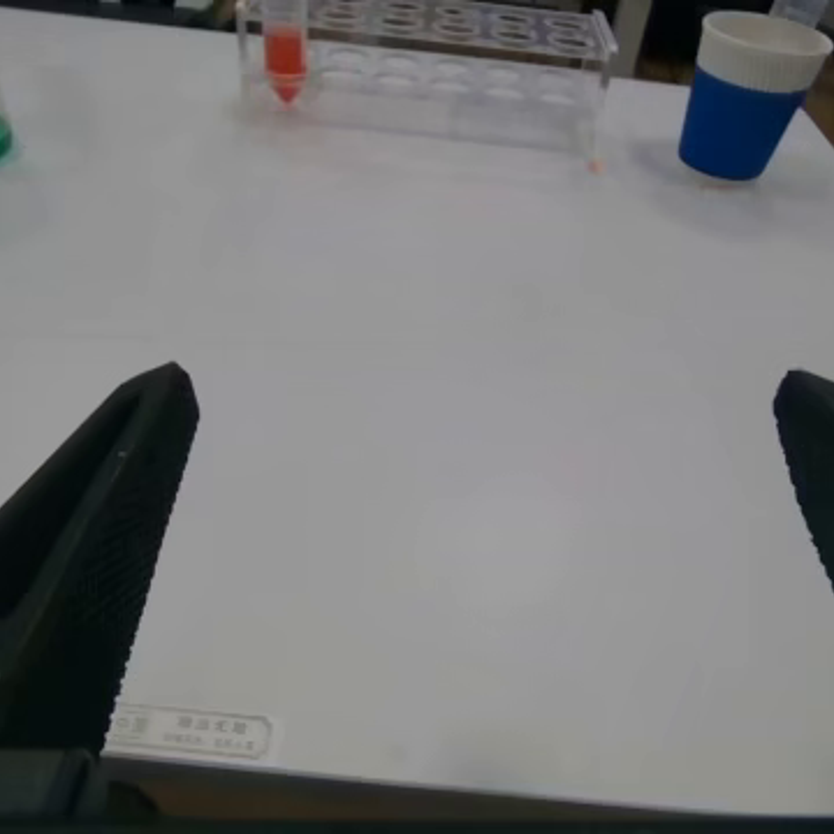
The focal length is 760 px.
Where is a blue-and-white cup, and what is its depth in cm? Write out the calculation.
Pixel: (763, 54)
Edges: (693, 86), (797, 107)
Apparent size = √((797 - 693)² + (107 - 86)²) = 106 px
Actual size ≈ 6.4 cm
Distance = focal length · actual size / apparent size = 760 · 6.4 / 106 = 45.9 cm
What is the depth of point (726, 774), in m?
0.219
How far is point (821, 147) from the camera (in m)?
0.566
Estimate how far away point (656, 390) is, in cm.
34.3
